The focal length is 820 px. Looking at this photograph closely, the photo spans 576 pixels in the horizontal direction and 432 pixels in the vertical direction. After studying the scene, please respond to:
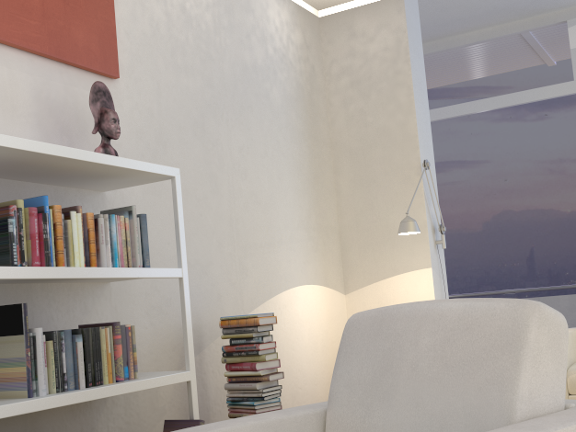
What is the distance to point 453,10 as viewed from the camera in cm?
798

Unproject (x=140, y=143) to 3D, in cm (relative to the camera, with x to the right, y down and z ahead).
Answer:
(-78, -38, 428)

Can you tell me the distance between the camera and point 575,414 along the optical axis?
6.07ft

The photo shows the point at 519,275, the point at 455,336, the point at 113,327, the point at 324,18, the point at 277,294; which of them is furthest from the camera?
the point at 519,275

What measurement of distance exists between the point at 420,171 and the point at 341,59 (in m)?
1.13

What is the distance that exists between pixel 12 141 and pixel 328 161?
3808mm

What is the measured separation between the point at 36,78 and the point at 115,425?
165 cm

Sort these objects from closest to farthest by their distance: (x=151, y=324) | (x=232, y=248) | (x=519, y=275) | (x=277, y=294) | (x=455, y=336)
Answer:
(x=455, y=336) → (x=151, y=324) → (x=232, y=248) → (x=277, y=294) → (x=519, y=275)

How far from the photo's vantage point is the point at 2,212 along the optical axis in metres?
2.90

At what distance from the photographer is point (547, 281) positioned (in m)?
13.3

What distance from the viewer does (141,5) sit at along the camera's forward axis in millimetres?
4456

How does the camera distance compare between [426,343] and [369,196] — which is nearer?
[426,343]

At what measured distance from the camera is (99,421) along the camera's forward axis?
3.71 meters

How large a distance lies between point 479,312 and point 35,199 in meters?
1.78

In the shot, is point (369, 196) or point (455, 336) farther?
point (369, 196)

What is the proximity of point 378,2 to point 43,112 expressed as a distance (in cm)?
349

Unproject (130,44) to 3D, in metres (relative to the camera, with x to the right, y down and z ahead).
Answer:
(-0.84, -0.91, 4.32)

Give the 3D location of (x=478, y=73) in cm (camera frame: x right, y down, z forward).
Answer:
(227, -171, 1000)

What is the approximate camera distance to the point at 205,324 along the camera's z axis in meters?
4.60

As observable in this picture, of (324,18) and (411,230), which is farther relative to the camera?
(324,18)

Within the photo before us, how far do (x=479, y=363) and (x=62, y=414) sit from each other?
216 centimetres

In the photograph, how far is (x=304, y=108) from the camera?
616 cm

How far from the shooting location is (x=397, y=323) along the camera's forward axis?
88.0 inches
